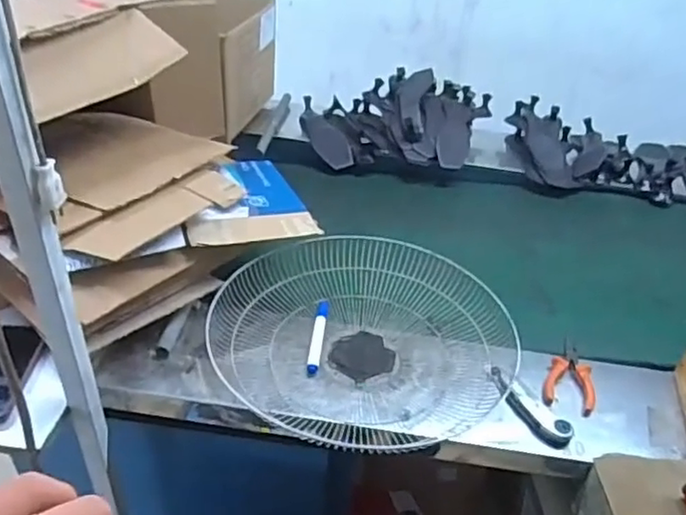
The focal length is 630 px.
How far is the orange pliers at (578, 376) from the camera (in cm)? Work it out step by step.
Opposite edges: (566, 339), (588, 417)
True span across the line of sight ≈ 11.9 cm
Apparent span = √((588 − 566)² + (417 − 339)²) = 81 px
Distance from the camera = focal length × true span ÷ apparent span = 630 × 11.9 ÷ 81 = 92.6 cm
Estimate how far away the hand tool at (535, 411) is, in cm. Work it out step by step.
Opposite edges: (489, 374), (571, 439)
True span across the line of sight ≈ 14.7 cm
Apparent span = √((571 − 489)² + (439 − 374)²) = 105 px
Distance from the camera = focal length × true span ÷ apparent span = 630 × 14.7 ÷ 105 = 88.2 cm
